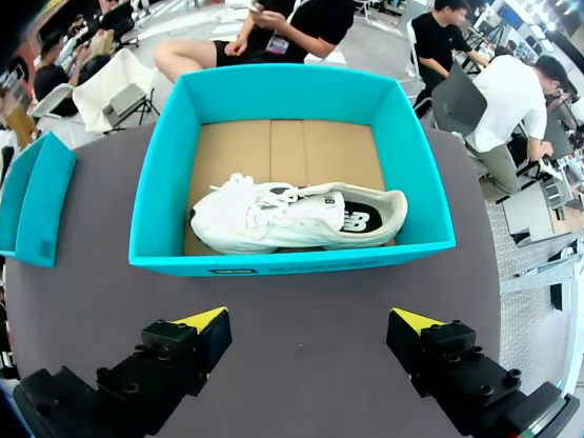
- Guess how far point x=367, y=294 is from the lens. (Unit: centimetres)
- 32.4 cm
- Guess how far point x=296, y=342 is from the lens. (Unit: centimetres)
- 29.5 cm
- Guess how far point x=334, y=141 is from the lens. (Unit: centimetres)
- 40.5 cm
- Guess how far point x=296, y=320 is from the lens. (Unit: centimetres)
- 30.7 cm
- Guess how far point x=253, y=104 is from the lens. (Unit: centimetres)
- 36.7 cm
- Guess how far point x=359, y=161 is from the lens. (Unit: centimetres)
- 39.6 cm
